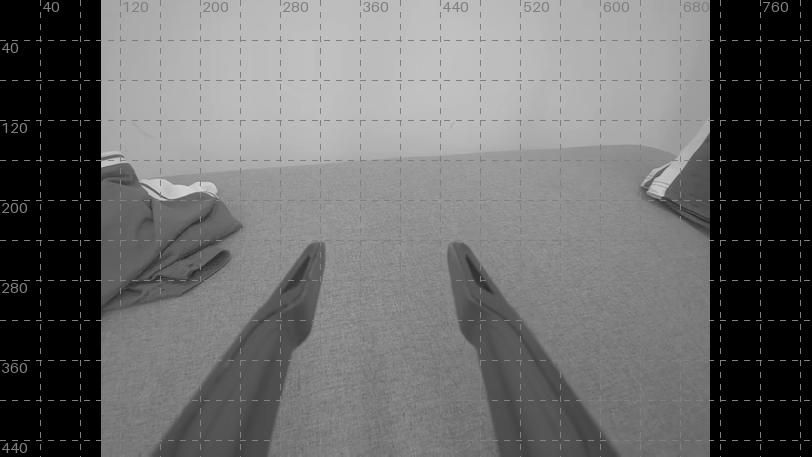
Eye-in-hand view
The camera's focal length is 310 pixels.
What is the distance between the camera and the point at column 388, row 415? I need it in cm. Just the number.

18.6

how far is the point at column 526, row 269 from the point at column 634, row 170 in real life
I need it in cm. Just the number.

34.4

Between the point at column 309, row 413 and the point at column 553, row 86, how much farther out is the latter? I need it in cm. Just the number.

48.2

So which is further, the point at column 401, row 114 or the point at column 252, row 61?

point at column 401, row 114

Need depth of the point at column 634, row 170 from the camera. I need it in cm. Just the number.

49.1

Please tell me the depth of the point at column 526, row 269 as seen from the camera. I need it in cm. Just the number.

28.2

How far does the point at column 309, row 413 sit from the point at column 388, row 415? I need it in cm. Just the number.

4.6

